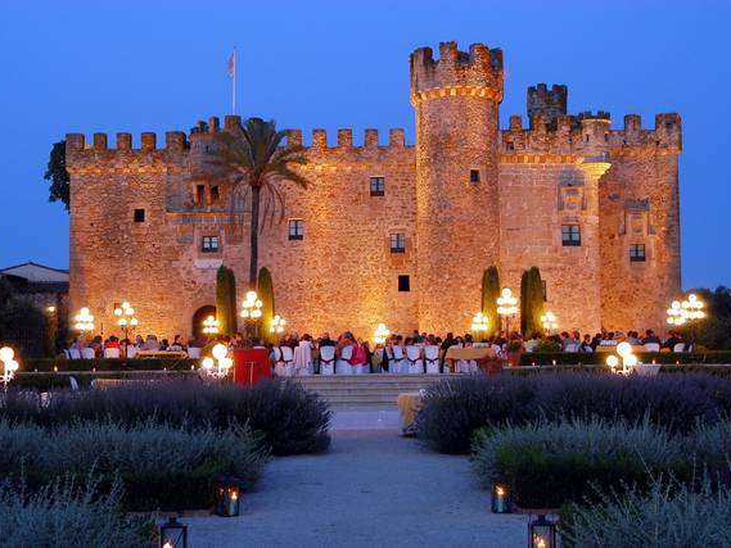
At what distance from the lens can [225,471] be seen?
923 centimetres

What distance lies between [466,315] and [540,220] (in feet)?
14.0

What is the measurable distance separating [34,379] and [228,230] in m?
15.2

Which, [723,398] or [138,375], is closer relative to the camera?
[723,398]

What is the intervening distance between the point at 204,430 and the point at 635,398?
445 cm

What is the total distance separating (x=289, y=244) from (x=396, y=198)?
140 inches

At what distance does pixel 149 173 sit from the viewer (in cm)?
3592

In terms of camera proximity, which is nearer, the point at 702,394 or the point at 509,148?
the point at 702,394

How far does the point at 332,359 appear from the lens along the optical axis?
82.2 feet

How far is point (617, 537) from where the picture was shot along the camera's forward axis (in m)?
5.45

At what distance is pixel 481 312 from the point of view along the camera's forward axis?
31.4 meters

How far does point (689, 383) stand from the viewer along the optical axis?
13.1 metres

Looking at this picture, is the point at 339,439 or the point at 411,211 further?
the point at 411,211

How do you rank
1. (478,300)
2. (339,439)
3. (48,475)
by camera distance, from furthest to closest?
(478,300) → (339,439) → (48,475)

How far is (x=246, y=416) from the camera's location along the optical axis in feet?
42.0

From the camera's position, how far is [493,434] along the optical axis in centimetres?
1073

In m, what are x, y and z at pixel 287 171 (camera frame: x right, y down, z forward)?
(-2.23, -2.93, 32.53)

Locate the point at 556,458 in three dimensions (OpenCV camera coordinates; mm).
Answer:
(1446, 1398, 8594)

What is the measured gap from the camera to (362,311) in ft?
112

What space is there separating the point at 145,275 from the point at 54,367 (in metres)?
12.1

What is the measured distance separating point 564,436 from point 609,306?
2589 cm

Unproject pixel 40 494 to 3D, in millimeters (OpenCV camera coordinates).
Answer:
(-2004, 1363, 7049)

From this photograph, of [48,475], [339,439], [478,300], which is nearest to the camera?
[48,475]
